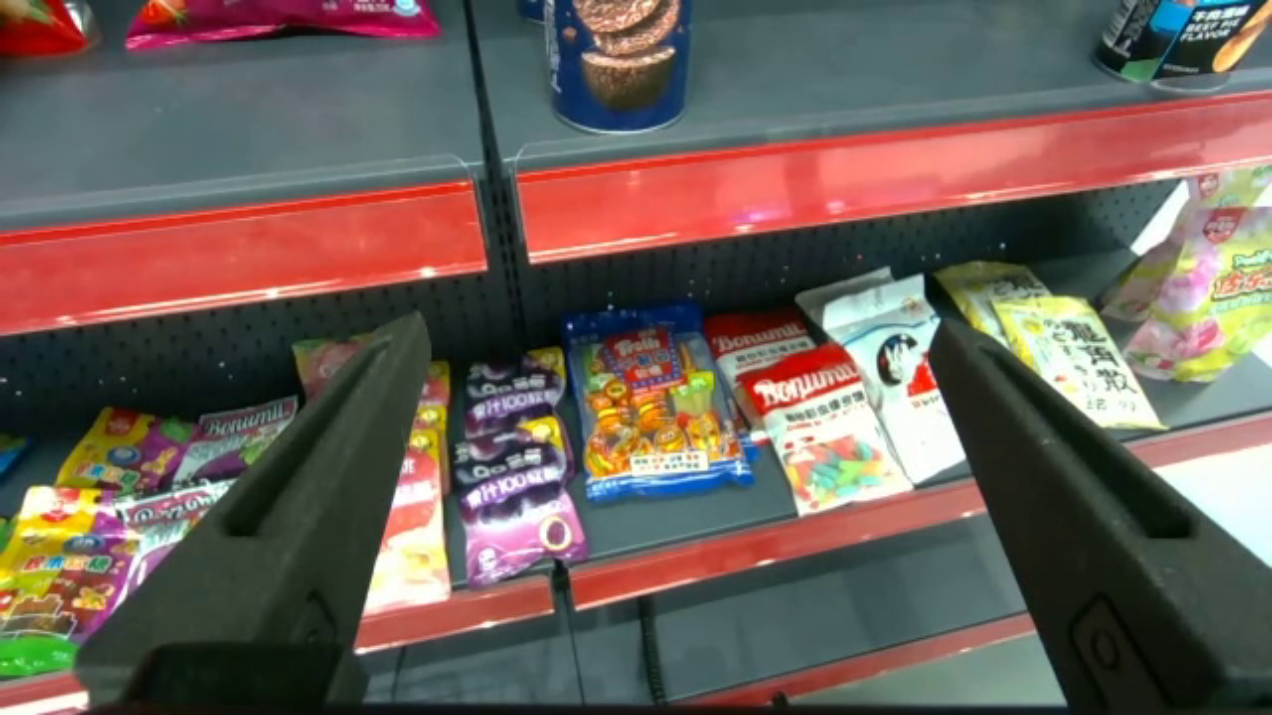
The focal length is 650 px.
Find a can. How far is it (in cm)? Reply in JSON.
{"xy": [617, 38], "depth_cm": 27.2}
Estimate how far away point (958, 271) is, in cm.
86.7
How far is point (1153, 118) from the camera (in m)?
0.331
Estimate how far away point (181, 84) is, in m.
0.342
